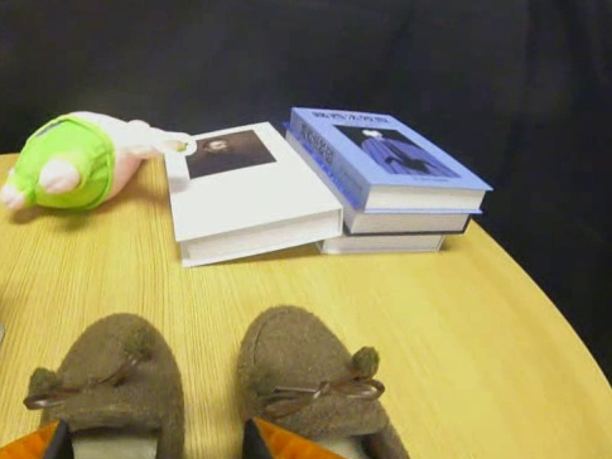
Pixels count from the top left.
the blue book at (389, 165) range from camera	16.8 inches.
farther from camera (the wooden table at (477, 357) vs pixel (70, 338))	The wooden table at (477, 357).
est. distance pixel (57, 245) to the blue book at (389, 165)	14.2 inches.
camera-to-green plush toy at (66, 162) distance	13.4 inches.
the white book at (250, 197) observed depth	16.4 inches.
pixel (273, 237) distance to camera	15.7 inches.
estimated 3D distance, the wooden table at (477, 357) to the white book at (250, 197)	11.1 inches.
